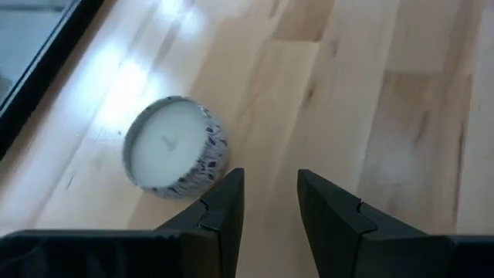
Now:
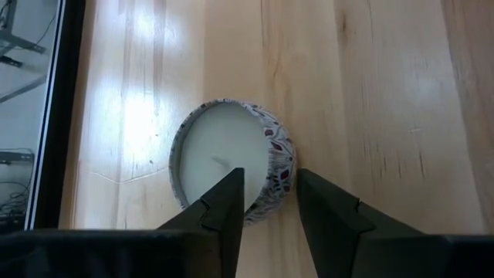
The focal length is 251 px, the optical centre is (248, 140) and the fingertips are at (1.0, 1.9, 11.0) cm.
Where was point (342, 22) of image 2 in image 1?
[310, 90]
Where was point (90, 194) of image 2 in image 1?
[50, 139]
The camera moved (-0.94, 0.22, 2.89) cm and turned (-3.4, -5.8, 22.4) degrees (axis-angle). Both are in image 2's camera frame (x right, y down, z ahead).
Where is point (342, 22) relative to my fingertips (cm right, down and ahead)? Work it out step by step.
Same point in image 1: (310, 90)
Lens distortion: small
Corrected for the turn = (310, 90) rotated by (3.4, 5.8, -22.4) degrees = (310, 47)
Shift in x = 310 - 342 = -32 px
Pixels from centre = 310 - 248 = 62 px
Depth = (focal length * move right - pixels from centre * move ahead) / shift = (251 * (-0.94) - 62 * 2.89) / (-32) = (-235.94 - 179.18) / (-32) = -415.12 / (-32) = 13.0 cm
Right of the camera = (x - centre x) * depth / focal length = (342 - 248) * 13.0 / 251 = 4.9 cm
Down from the camera = (y - centre y) * depth / focal length = (22 - 140) * 13.0 / 251 = -6.1 cm
From the fingertips = (right, down, depth) - fingertips = (4.9, -6.1, 13.0) - (1.0, 1.9, 11.0) = (3.9, -8.0, 2.0) cm
If I closed now, would that point be between the fingertips? no
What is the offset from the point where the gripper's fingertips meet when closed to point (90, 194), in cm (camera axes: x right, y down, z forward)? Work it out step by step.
Same point in image 1: (50, 139)
Lens distortion: small
Corrected for the turn = (50, 139) rotated by (3.4, 5.8, -22.4) degrees = (99, 190)
Shift in x = 99 - 90 = 9 px, too small to triangulate
Depth by eye: about 22.6 cm
Right of the camera: about -14.4 cm
Down from the camera: about 4.9 cm
From the fingertips = (right, down, depth) - fingertips = (-14.4, 4.9, 22.6) - (1.0, 1.9, 11.0) = (-15.4, 3.0, 11.6) cm
If I closed now, would that point be between the fingertips? no
